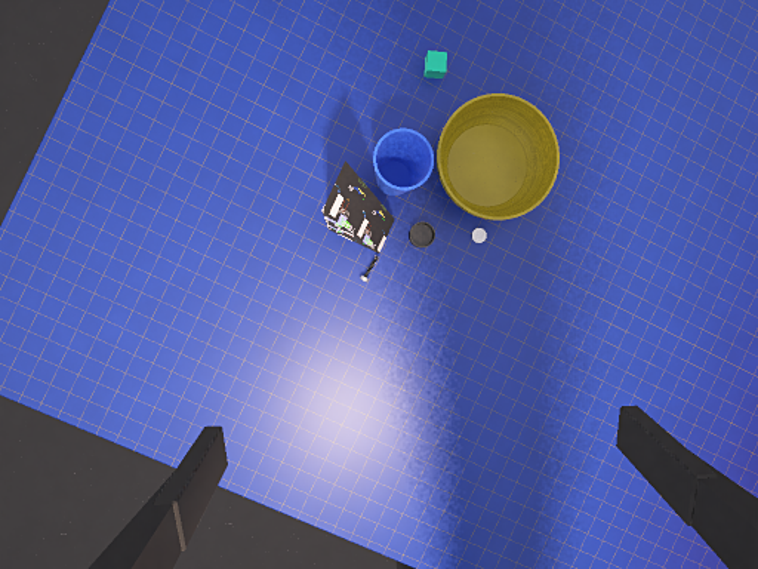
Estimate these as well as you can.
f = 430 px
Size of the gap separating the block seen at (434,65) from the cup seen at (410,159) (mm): 108
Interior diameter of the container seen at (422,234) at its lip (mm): 30
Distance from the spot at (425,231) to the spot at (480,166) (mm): 109
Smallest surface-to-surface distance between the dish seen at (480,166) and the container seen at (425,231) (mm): 40
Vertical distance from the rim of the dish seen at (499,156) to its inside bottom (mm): 43
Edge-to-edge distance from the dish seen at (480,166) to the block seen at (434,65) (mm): 55
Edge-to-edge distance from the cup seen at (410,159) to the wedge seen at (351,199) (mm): 16
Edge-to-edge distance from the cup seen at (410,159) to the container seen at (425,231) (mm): 40
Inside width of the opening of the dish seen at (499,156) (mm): 142
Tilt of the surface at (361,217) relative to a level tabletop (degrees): 68
